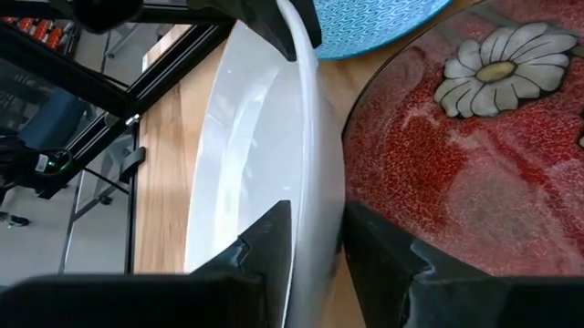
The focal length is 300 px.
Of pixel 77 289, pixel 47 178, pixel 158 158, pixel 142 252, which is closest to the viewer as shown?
pixel 77 289

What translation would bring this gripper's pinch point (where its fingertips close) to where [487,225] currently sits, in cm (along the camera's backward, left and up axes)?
(-5.4, -10.0, -1.6)

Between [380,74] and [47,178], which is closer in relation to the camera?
[380,74]

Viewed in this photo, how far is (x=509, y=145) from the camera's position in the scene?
6.80 inches

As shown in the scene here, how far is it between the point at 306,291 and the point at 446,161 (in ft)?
0.48

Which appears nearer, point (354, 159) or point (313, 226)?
point (313, 226)

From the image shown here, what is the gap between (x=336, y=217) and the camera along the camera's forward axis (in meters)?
0.10

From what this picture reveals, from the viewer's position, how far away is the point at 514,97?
0.593 feet

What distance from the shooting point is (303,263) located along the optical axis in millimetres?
84

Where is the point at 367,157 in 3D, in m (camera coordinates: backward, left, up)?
(-0.218, -0.057, 0.005)

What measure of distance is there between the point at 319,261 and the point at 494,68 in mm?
188

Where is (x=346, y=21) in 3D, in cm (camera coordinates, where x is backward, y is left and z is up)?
(-30.9, -5.9, 15.0)

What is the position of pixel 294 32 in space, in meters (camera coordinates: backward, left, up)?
(-0.112, -0.002, 0.050)

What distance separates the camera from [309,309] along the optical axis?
0.09 meters

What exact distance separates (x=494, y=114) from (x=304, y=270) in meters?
0.17

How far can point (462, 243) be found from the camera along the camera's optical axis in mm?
166

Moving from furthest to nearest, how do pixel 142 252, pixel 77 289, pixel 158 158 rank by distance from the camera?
pixel 158 158, pixel 142 252, pixel 77 289

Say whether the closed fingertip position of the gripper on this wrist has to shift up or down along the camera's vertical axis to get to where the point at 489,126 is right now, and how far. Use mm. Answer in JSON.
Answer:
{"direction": "up", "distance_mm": 42}

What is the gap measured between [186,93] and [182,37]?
4.41 inches

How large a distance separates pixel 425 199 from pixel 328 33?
0.698ft

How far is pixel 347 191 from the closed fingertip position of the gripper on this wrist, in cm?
11.0

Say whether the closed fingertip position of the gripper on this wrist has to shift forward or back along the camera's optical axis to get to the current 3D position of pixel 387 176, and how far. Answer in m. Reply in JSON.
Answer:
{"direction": "forward", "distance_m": 0.097}

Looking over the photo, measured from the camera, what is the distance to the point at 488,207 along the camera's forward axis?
16.7cm

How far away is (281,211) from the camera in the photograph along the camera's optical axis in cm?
9.1

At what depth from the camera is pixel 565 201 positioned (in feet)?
0.49

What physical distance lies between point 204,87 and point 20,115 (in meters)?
2.07

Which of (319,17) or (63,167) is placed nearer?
(319,17)
